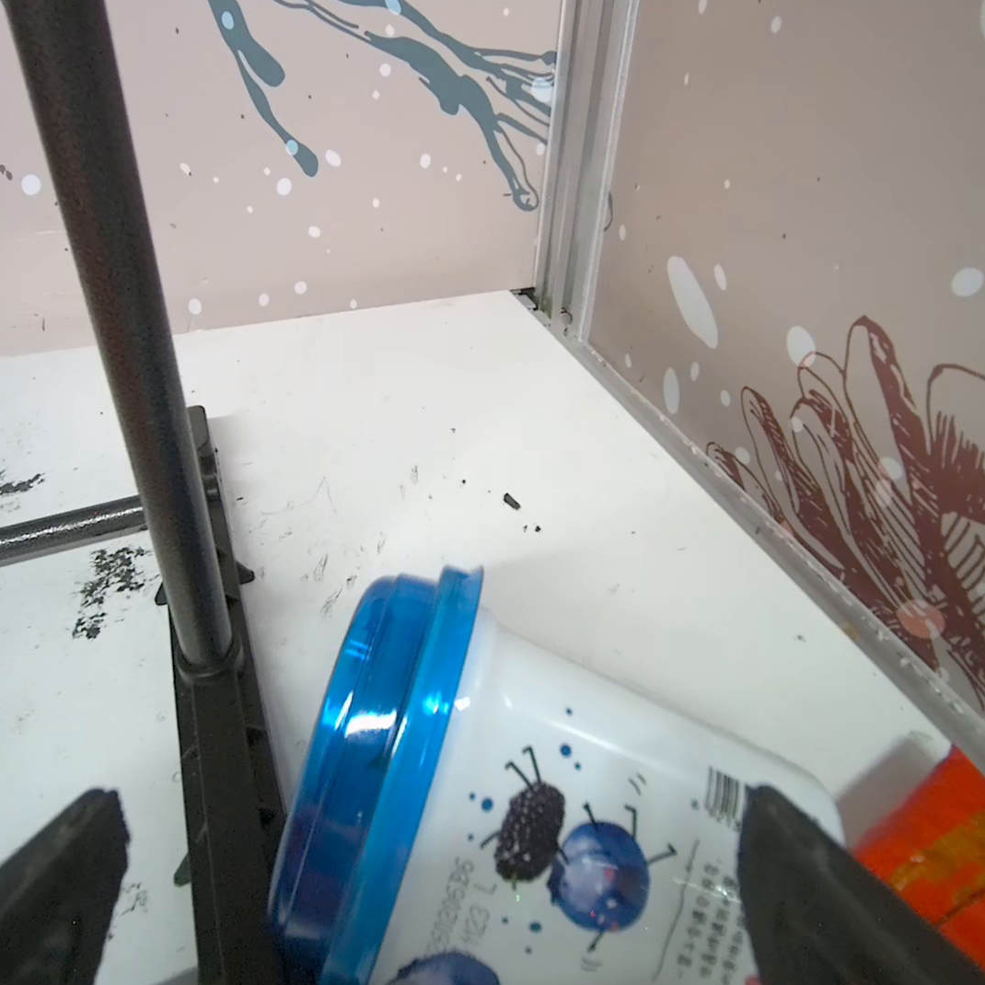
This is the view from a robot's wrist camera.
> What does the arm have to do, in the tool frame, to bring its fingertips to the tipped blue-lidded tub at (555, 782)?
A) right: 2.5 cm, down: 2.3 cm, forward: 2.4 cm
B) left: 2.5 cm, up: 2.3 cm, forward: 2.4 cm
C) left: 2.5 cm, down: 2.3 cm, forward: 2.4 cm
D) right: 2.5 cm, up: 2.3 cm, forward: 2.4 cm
A
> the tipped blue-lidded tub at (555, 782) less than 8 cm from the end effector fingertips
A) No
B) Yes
B
